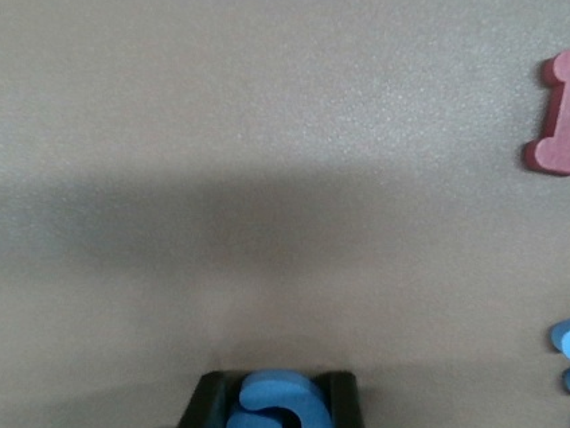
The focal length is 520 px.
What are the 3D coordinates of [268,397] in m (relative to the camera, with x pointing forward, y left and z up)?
(0.147, 0.005, -0.052)

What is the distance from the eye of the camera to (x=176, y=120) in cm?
15.1

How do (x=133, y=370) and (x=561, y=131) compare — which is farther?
(x=133, y=370)

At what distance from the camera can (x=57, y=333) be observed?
160 millimetres

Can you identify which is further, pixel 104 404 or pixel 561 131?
pixel 104 404

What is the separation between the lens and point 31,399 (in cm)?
16.2

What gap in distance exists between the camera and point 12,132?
15.6 cm

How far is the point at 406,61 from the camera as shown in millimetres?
144

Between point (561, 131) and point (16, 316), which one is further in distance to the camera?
point (16, 316)

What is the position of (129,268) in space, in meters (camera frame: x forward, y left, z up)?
(0.156, 0.046, -0.016)

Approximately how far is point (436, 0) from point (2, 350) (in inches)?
6.46

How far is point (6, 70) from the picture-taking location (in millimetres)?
154

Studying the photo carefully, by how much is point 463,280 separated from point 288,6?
9.3 cm

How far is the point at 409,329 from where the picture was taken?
15.0 cm

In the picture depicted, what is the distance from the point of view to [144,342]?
158mm

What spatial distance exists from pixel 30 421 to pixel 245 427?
6.9 centimetres

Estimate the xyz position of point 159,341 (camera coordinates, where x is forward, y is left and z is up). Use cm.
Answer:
(15.7, 3.7, -3.8)

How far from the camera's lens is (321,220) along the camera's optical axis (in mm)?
150

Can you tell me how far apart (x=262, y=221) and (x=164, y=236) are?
29 millimetres

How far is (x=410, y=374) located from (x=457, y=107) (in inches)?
3.10

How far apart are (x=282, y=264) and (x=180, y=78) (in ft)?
0.199
